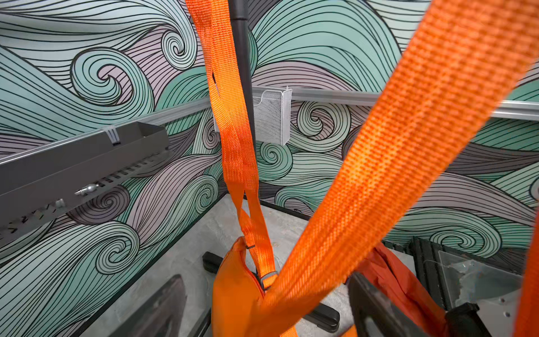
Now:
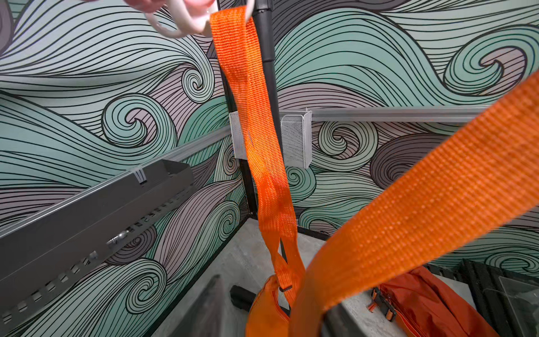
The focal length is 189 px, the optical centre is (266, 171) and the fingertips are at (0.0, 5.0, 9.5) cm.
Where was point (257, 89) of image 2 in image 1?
[224, 40]
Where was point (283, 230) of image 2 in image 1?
[246, 183]
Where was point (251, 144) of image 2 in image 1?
[218, 94]
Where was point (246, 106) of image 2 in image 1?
[213, 52]
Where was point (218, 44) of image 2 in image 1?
out of view
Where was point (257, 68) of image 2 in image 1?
[224, 17]
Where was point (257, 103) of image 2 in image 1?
[224, 54]
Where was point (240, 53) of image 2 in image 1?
out of view
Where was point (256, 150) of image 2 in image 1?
[222, 100]
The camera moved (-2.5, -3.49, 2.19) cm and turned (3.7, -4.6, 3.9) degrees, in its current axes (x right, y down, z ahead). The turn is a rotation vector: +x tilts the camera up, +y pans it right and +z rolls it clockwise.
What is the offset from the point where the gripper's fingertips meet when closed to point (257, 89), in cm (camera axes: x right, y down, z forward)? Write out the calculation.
Match in image 1: (224, 40)
Lens distortion: small, but non-square pixels can throw off triangulation
Estimated depth ≈ 15.1 cm
Right of the camera ≈ -0.7 cm
Down from the camera ≈ -6.2 cm
From the fingertips = (right, down, depth) - fingertips = (-0.7, -6.2, 15.1) - (0.0, 5.0, 9.5) = (-0.7, -11.2, 5.6) cm
Would closing now pinch that exact spot? no
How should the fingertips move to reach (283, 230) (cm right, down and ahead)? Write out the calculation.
Match in image 1: (246, 183)
Lens distortion: small
Without the rotation = (246, 183) rotated by (-3.7, 4.6, -3.9) degrees = (262, 196)
Shift in y = 196 - 230 = -34 px
Pixels from centre = 196 - 171 = 25 px
Depth = (focal length · move down - pixels from centre · move ahead) / shift = (189 · (-3.49) - 25 · 2.19) / (-34) = (-659.61 - 54.75) / (-34) = -714.36 / (-34) = 21.0 cm
Right of the camera ≈ 2.0 cm
Down from the camera ≈ 6.1 cm
From the fingertips = (right, down, depth) - fingertips = (2.0, 6.1, 21.0) - (0.0, 5.0, 9.5) = (2.0, 1.1, 11.5) cm
Would closing now pinch that exact spot? no
